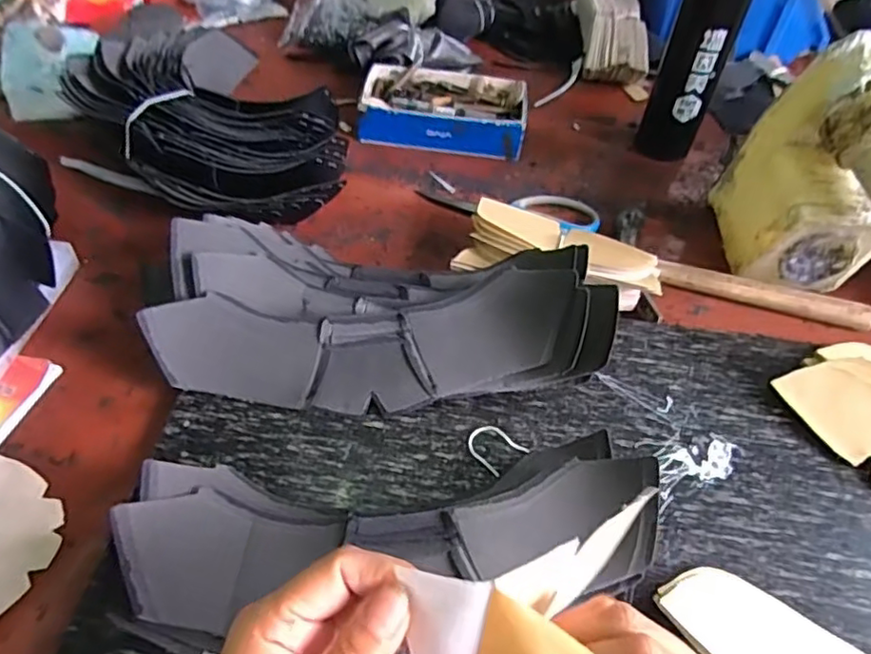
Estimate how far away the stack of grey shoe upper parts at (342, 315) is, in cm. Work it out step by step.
Opposite edges: (137, 312), (610, 351)
Physical size ≈ 37.2 cm
Size in pixels = √((610 − 137)² + (351 − 312)²) = 475 px
Focal length ≈ 620 px
Depth = focal length × physical size / size in pixels = 620 × 37.2 / 475 = 48.6 cm
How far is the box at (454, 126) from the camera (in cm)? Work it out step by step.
Opposite edges: (357, 101), (526, 122)
Physical size ≈ 20.0 cm
Size in pixels = √((526 − 357)² + (122 − 101)²) = 170 px
Depth = focal length × physical size / size in pixels = 620 × 20.0 / 170 = 72.9 cm
